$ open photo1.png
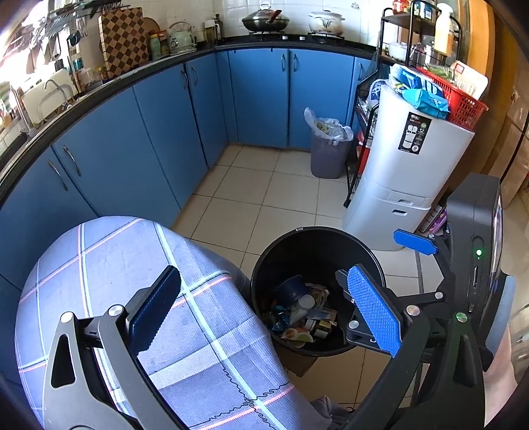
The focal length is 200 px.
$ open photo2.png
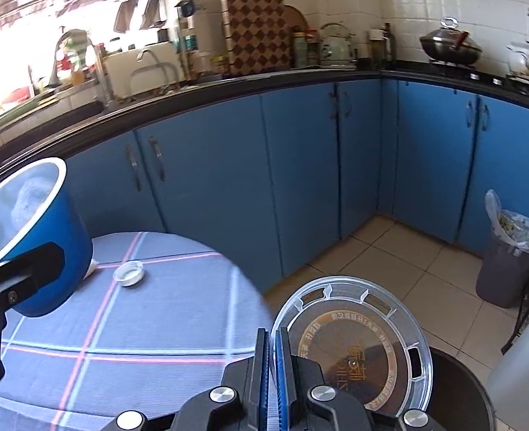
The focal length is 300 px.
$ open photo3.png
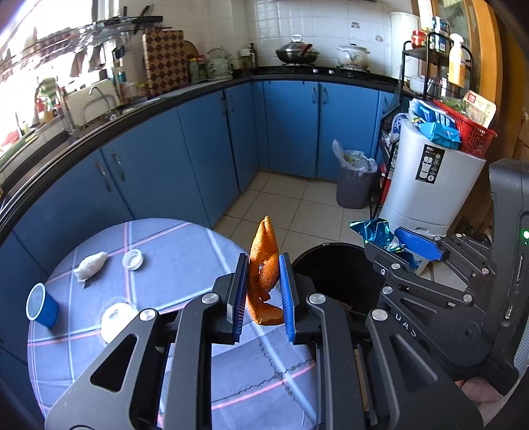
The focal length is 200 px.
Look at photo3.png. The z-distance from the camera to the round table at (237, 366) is 0.19 meters.
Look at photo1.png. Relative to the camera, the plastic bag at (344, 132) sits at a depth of 1.03 meters.
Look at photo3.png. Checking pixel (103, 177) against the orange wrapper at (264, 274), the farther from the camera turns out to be pixel (103, 177).
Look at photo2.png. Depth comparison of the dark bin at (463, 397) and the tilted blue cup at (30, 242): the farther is the dark bin.
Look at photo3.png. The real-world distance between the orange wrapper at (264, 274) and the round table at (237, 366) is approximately 0.16 meters.
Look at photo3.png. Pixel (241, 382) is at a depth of 0.17 meters.
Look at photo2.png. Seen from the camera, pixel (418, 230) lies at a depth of 1.40 meters.
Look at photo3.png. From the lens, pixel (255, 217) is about 1.28 meters away.
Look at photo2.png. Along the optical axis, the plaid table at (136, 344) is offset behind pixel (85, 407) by 0.07 meters.
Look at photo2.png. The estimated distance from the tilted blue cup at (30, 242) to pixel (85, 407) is 0.21 meters.
